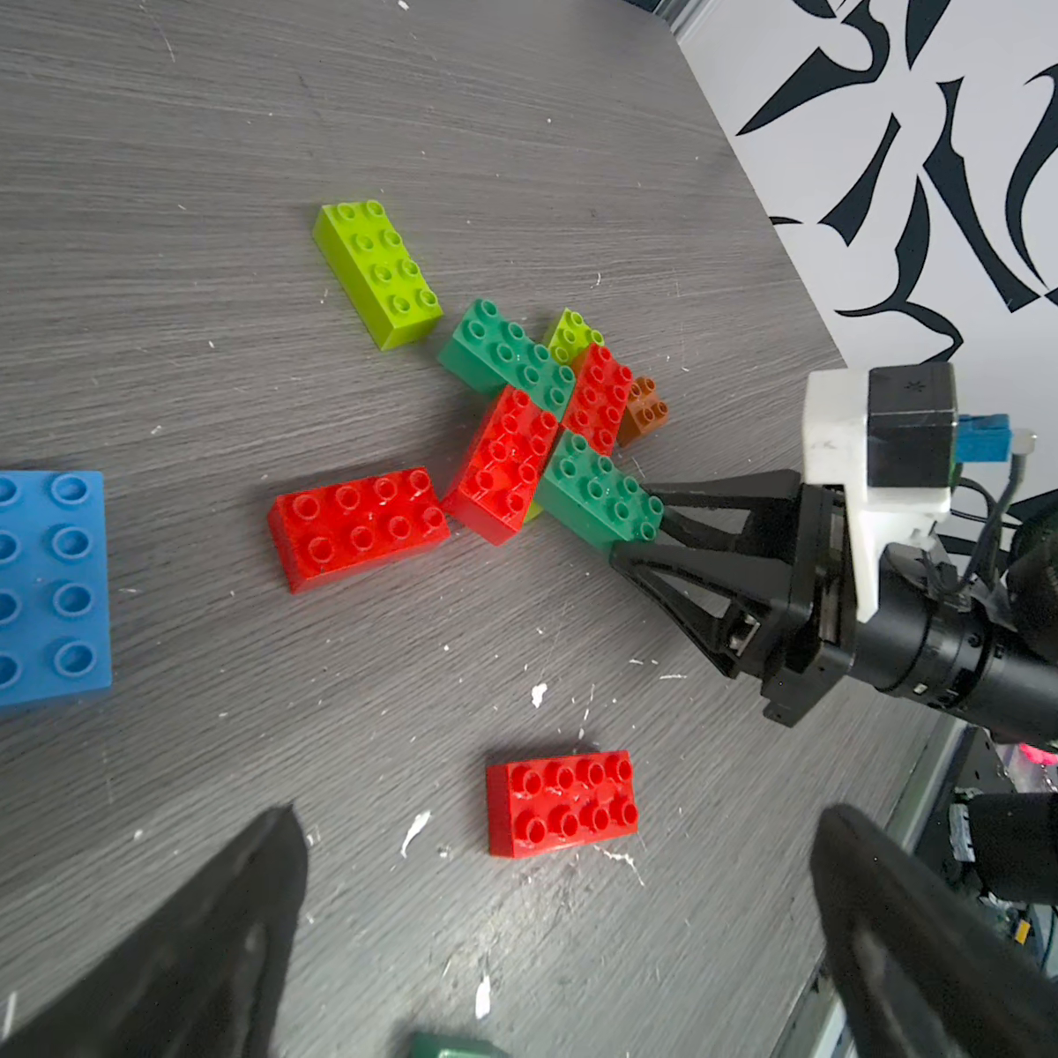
How far back from the lens is the lime brick near (x=379, y=270) (mm)? Roughly is fine.
282
Judging from the image, how far is the loose red brick near (x=562, y=803) from the blue brick near (x=33, y=587) (mm)? Roughly is fine.
193
Please estimate the real-world length of the loose red brick near (x=562, y=803), taking its longest visible dimension. Report lengths in mm. Roughly is fine.
65
Out of the blue brick near (x=33, y=587) and the loose red brick near (x=562, y=803), which one is the farther away?
loose red brick
